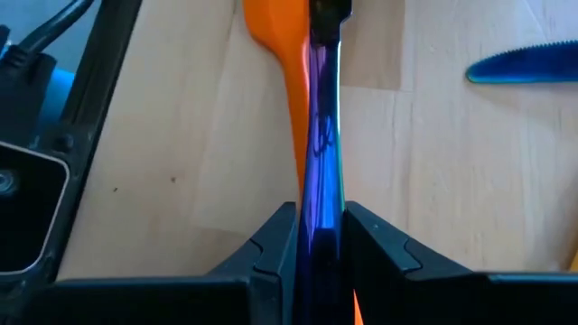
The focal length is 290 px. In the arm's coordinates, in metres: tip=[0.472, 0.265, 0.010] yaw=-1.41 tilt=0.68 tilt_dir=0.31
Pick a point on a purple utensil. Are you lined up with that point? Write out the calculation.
Purple utensil: at (321, 154)
Spot straight below the gripper: (322, 211)
Gap right in the picture ≈ 0.001 m
Gap up in the picture ≈ 0.016 m
Picture right, in the arm's axes = (cos(yaw), sin(yaw)) = (cos(-1.41), sin(-1.41)) = (0.160, -0.987)
Picture up, in the arm's axes = (-sin(yaw), cos(yaw)) = (0.987, 0.160)
Move = gap right × picture right + gap up × picture up = 0.001 × (0.160, -0.987) + 0.016 × (0.987, 0.160) = (0.016, 0.002) m
Target = tip + move = (0.472, 0.265) + (0.016, 0.002) = (0.488, 0.267) m
Distance to move = √(0.016² + 0.002²) = 0.016 m
Lined up (within 0.02 m)? 0.016 < 0.02, so yes
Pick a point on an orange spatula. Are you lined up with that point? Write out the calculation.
Orange spatula: at (284, 45)
Spot straight below the gripper: (322, 211)
Gap right in the picture ≈ -0.013 m
Gap up in the picture ≈ 0.066 m
Picture right, in the arm's axes = (cos(yaw), sin(yaw)) = (cos(-1.41), sin(-1.41)) = (0.160, -0.987)
Picture up, in the arm's axes = (-sin(yaw), cos(yaw)) = (0.987, 0.160)
Move = gap right × picture right + gap up × picture up = -0.013 × (0.160, -0.987) + 0.066 × (0.987, 0.160) = (0.063, 0.023) m
Target = tip + move = (0.472, 0.265) + (0.063, 0.023) = (0.535, 0.288) m
Distance to move = √(0.063² + 0.023²) = 0.067 m
Lined up (within 0.02 m)? 0.067 ≥ 0.02, so no
